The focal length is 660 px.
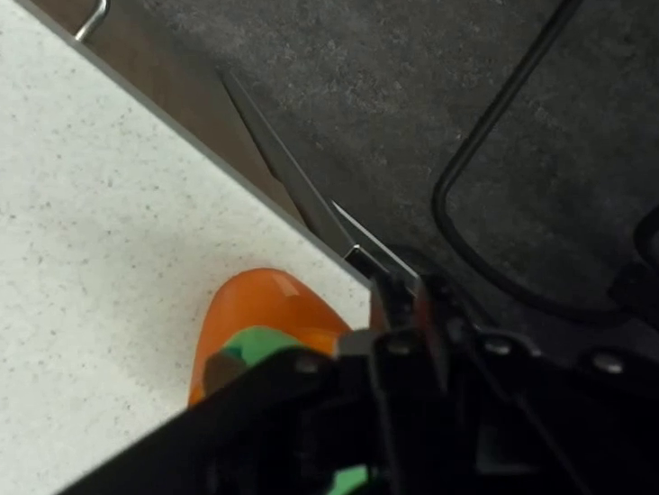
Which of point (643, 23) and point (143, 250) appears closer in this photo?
point (143, 250)

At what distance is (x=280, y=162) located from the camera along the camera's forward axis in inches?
20.99

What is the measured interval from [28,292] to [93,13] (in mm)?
170

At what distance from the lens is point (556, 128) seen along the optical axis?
1.321 meters

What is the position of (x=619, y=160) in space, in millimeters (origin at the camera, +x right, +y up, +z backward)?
(587, 176, -1383)

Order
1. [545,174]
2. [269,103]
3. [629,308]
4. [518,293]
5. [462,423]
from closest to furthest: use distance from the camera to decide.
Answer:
[462,423], [629,308], [269,103], [545,174], [518,293]

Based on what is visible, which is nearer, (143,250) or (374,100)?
(143,250)

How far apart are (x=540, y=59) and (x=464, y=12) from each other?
6.96 inches

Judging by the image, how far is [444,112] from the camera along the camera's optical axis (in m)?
1.252

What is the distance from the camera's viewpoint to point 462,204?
4.403ft

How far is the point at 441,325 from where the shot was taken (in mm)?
138

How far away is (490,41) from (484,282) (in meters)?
0.495

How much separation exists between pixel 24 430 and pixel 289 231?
161 millimetres

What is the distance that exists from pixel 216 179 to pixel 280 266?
5.3 centimetres

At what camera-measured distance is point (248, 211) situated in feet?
0.970

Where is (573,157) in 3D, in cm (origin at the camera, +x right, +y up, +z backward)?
(48.5, 18.1, -135.5)

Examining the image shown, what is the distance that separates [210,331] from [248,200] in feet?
0.204

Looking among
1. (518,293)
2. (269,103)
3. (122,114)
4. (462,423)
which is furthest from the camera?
(518,293)

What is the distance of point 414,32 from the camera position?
3.859 ft

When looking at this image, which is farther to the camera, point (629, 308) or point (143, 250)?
point (629, 308)

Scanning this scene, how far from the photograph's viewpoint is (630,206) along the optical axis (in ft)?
4.694

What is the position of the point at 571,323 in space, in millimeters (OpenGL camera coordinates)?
(538, -169, -1522)

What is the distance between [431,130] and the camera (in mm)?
1261
